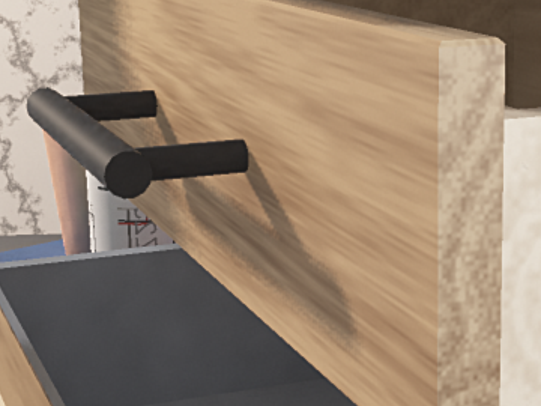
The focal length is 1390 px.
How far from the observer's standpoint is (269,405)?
52.9 cm

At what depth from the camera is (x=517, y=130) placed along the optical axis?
0.23 meters

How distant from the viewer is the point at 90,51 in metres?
0.49

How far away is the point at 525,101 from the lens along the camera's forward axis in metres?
0.55
